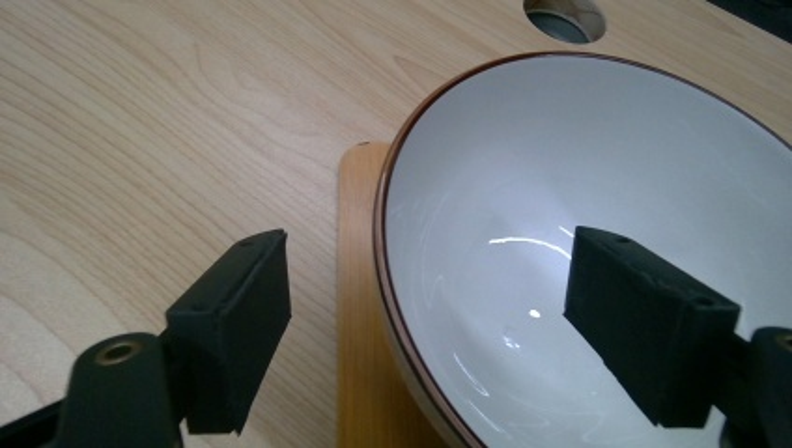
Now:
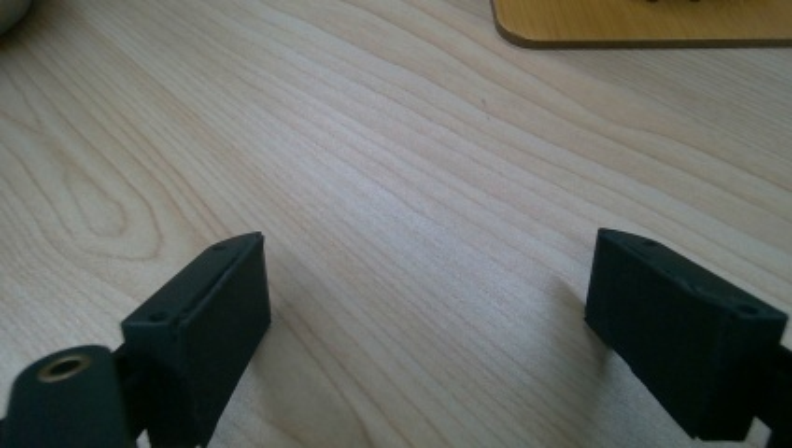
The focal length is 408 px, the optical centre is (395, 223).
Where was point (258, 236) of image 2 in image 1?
on the gripper
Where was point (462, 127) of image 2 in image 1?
out of view
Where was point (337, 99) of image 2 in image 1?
out of view
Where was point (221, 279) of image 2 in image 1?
on the gripper
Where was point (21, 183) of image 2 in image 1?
out of view
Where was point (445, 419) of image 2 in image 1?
out of view
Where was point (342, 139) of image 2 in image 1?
out of view
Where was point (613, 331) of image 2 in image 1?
on the gripper
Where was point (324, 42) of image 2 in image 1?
out of view
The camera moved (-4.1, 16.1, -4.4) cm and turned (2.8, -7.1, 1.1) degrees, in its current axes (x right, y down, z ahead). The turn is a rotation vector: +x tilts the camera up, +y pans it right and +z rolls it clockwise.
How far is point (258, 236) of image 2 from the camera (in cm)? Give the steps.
In image 1: it moves with the camera, so can't triangulate
Depth ≈ 8.4 cm
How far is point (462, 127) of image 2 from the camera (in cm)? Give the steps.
In image 1: out of view, so can't triangulate
Depth ≈ 13.2 cm
